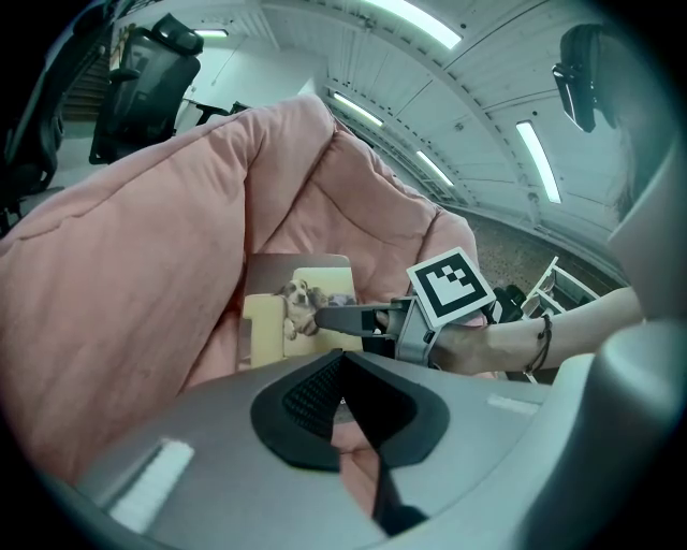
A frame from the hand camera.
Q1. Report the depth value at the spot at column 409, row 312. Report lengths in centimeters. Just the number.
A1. 14.0

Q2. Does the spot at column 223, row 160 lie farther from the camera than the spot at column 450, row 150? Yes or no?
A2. no

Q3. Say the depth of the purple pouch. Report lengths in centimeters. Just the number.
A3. not in the image

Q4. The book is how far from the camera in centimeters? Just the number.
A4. 22.1

